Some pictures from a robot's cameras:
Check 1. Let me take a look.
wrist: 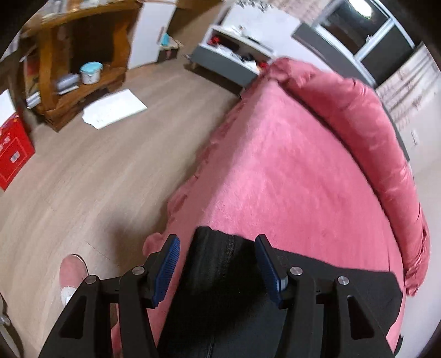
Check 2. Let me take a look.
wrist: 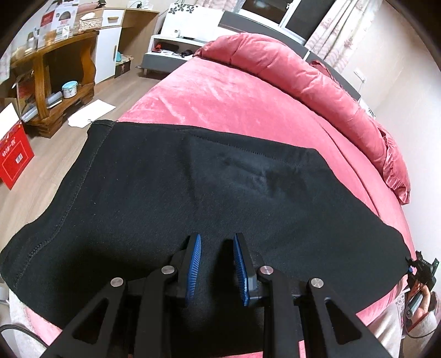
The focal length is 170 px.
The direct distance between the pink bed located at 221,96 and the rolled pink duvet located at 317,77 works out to 21.6 inches.
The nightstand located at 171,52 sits 45.3 inches from the camera.
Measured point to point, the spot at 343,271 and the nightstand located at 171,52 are 71.9 inches apart.
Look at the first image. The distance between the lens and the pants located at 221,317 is 3.6 inches.
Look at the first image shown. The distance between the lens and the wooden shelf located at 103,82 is 22.3 inches.
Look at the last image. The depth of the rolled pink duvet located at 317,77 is 19.9 inches.
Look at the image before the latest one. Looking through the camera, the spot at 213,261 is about 4.4 inches away.
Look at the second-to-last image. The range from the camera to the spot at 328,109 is 12.0 inches.
